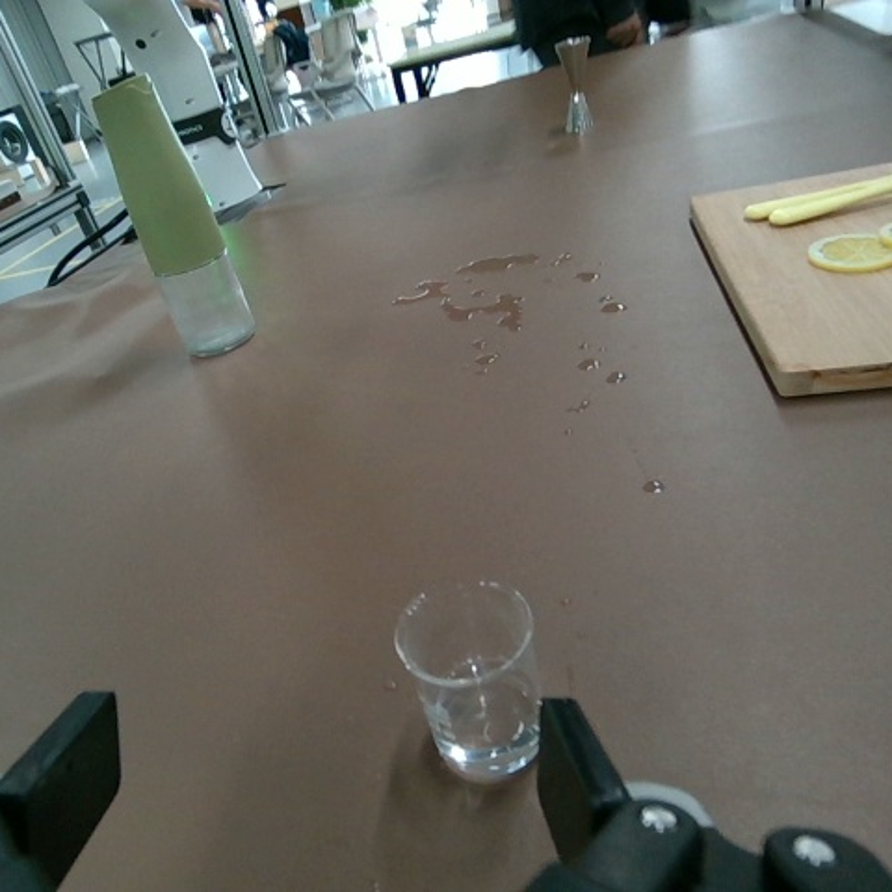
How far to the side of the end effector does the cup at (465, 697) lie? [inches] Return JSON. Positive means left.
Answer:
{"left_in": -1.6}
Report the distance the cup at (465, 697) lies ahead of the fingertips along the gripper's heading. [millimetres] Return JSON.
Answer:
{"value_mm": 78}
